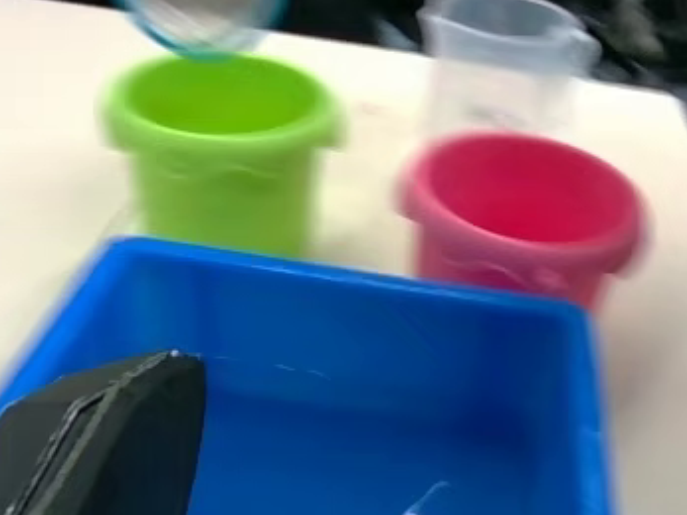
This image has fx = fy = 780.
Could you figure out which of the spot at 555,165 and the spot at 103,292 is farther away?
the spot at 555,165

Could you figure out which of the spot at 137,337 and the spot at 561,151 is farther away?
the spot at 561,151

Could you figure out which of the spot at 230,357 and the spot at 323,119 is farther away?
the spot at 323,119

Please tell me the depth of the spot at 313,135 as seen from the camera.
approximately 40.7 cm

